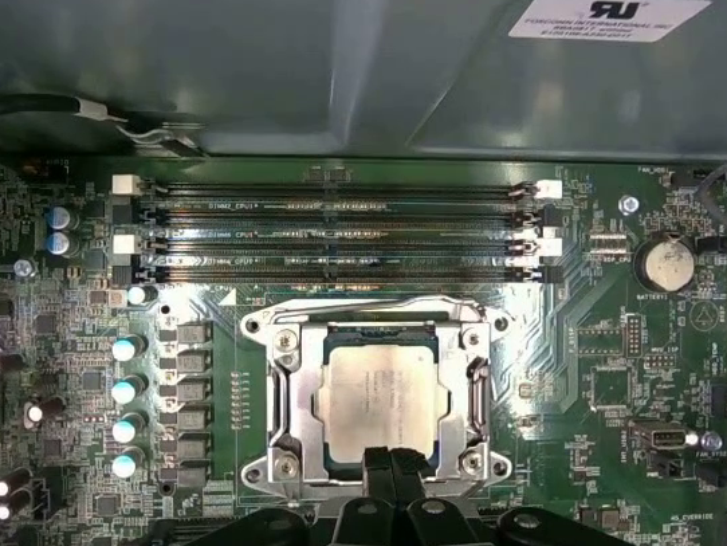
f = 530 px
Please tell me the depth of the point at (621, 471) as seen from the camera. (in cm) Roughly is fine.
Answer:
21 centimetres.
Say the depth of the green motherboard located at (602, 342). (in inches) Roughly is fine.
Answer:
8 inches.
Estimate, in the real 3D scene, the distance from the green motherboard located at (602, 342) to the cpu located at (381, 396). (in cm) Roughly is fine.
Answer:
9 centimetres.
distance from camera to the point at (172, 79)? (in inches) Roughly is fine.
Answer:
5 inches.
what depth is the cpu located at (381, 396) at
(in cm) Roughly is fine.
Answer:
19 centimetres.
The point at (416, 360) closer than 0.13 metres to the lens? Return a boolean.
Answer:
False
